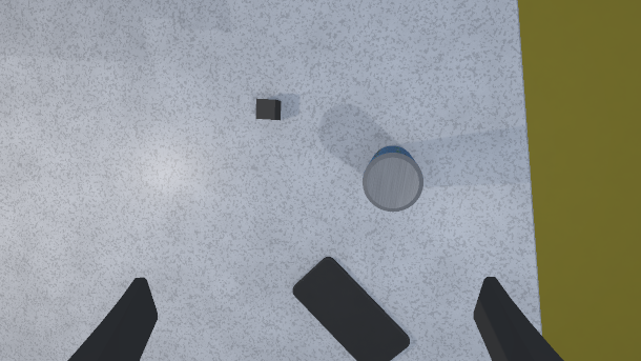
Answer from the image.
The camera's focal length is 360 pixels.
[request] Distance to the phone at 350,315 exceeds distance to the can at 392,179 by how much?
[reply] roughly 6.3 inches
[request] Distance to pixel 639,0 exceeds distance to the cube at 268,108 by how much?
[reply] roughly 18.6 inches
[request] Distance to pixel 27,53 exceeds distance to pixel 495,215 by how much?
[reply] roughly 3.5 inches
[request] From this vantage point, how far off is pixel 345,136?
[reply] roughly 17.9 inches
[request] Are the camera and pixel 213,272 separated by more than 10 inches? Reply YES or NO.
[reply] YES
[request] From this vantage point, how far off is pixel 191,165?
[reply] roughly 19.7 inches
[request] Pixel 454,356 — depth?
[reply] roughly 18.4 inches
